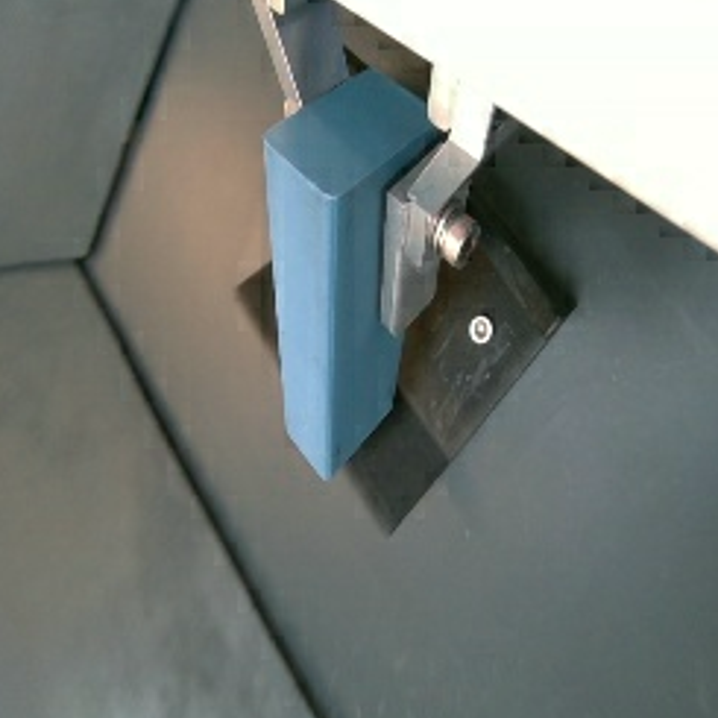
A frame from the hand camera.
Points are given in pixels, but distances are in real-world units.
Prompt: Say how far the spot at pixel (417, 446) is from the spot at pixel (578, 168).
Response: Roughly 0.114 metres.

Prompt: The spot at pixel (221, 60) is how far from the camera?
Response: Roughly 0.271 metres.

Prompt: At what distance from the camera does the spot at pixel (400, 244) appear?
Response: Roughly 0.118 metres.

